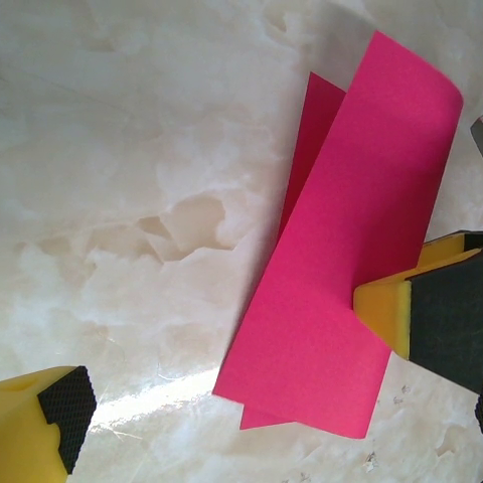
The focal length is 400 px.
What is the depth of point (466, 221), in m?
0.322
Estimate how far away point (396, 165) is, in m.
0.208
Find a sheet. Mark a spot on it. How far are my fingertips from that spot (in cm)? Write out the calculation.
Where the fingertips would meet: pixel (285, 389), depth ≈ 9.4 cm
Sheet: pixel (340, 272), depth ≈ 20.2 cm
Forward = object depth − fingertip depth = 20.2 − 9.4 = 10.8 cm
Right of the fingertips ≈ 2.9 cm
Down from the fingertips ≈ -2.0 cm
Straight-line distance = √(forward² + right² + down²) = √(10.8² + 2.9² + (-2.0)²) = 11.4 cm
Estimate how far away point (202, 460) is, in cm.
19.2
